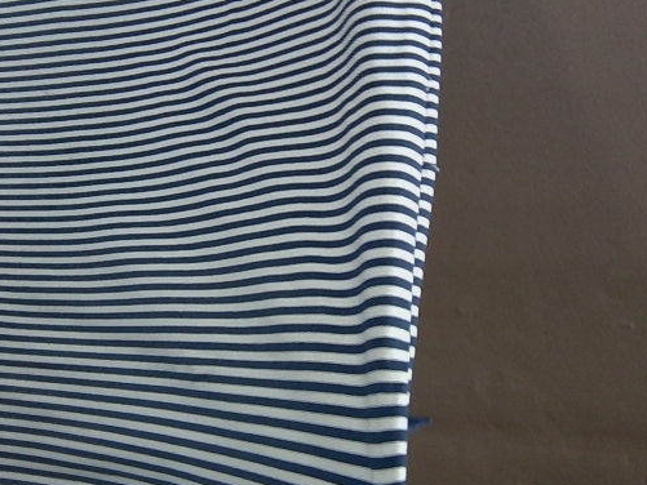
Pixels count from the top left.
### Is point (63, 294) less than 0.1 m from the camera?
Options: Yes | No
No

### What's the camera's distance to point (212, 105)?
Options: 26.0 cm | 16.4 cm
26.0 cm

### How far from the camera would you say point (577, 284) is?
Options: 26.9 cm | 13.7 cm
26.9 cm

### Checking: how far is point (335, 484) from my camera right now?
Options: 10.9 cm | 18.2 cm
18.2 cm

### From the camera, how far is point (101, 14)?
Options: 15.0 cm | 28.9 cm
28.9 cm

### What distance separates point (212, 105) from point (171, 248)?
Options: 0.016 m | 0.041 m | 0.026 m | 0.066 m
0.066 m

